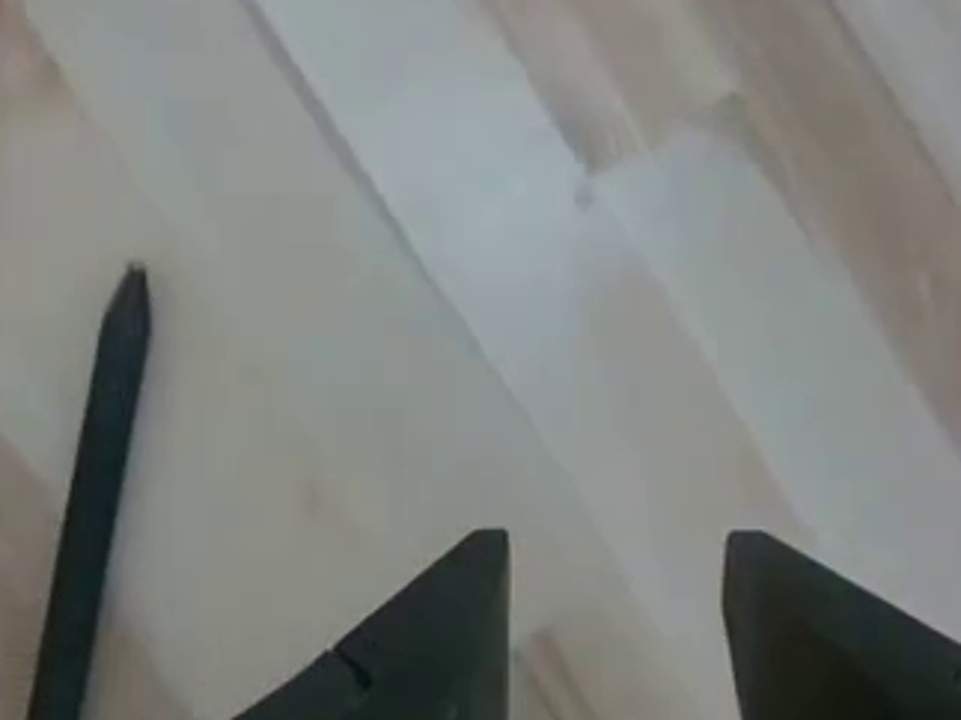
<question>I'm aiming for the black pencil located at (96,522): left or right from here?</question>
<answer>left</answer>
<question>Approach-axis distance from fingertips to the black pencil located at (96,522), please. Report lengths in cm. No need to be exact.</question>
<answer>8 centimeters</answer>
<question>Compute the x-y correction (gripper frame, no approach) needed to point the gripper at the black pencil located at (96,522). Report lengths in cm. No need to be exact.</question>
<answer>10 centimeters left, 4 centimeters down</answer>
